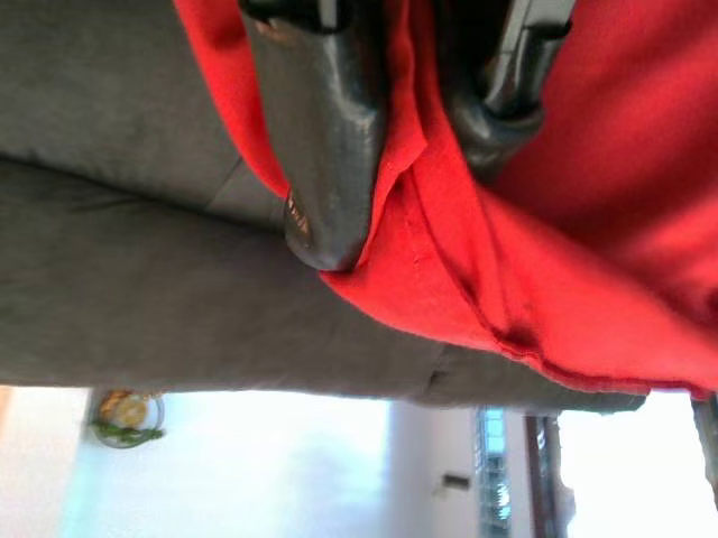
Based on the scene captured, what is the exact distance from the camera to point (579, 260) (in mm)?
75

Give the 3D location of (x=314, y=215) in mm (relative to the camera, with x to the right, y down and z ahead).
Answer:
(-8, -8, 70)

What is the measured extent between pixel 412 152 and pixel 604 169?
61mm

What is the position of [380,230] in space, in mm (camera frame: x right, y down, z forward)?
(3, -6, 70)

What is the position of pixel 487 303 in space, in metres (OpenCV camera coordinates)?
(0.020, 0.006, 0.071)

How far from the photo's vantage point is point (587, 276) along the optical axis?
77mm

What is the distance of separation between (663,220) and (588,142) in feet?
0.078

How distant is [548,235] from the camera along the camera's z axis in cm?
7.3

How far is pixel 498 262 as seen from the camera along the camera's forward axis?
0.224ft

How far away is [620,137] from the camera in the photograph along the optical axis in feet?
0.313

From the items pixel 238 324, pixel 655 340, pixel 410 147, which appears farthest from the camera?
pixel 238 324

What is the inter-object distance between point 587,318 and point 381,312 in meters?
0.037

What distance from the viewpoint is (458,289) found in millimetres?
67

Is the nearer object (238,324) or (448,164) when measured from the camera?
(448,164)

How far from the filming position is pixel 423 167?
0.060 meters

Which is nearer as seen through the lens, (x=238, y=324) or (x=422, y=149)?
(x=422, y=149)

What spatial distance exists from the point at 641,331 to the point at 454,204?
0.050 meters

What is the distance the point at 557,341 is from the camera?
7.9 centimetres

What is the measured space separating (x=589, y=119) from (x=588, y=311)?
0.141 feet

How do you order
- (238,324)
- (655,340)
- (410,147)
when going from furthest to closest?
(238,324)
(655,340)
(410,147)

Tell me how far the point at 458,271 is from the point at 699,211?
0.065 m

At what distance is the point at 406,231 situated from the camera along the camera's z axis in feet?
0.218
